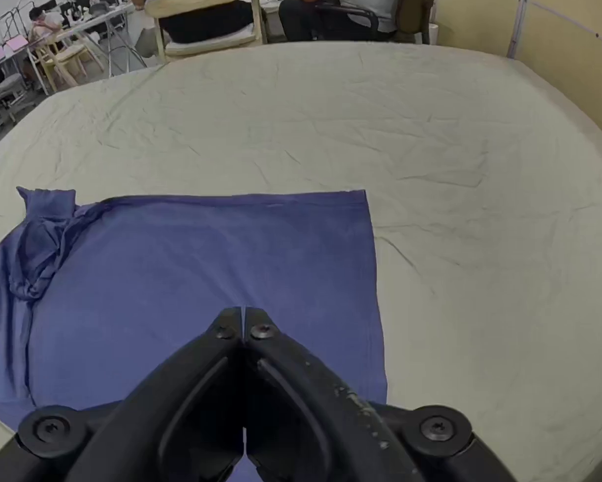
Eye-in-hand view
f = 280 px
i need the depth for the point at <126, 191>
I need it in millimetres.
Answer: 378
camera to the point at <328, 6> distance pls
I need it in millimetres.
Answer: 934
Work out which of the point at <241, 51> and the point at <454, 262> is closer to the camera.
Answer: point at <454, 262>
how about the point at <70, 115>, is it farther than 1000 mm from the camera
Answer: No
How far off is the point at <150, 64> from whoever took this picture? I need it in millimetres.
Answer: 1471
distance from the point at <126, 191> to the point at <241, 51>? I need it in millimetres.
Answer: 633
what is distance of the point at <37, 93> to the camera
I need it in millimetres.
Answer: 2178
